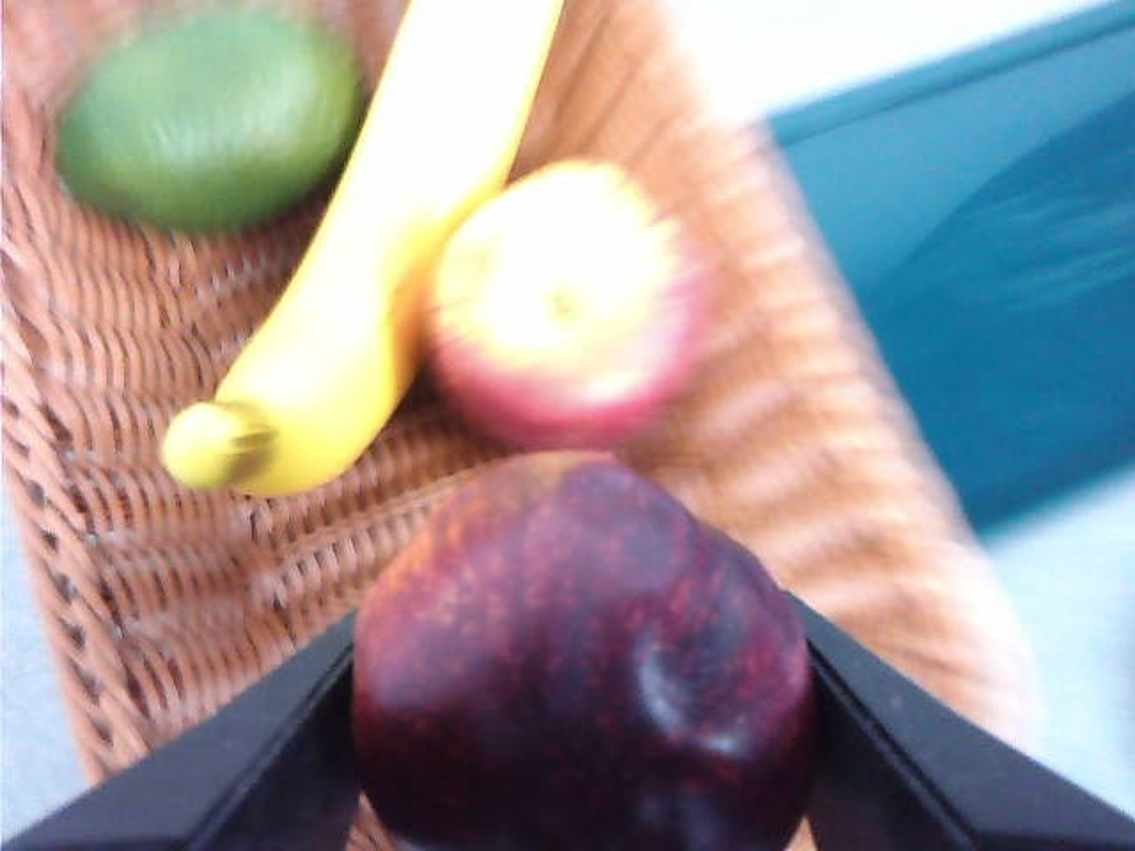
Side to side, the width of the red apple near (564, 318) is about 6.8 cm.
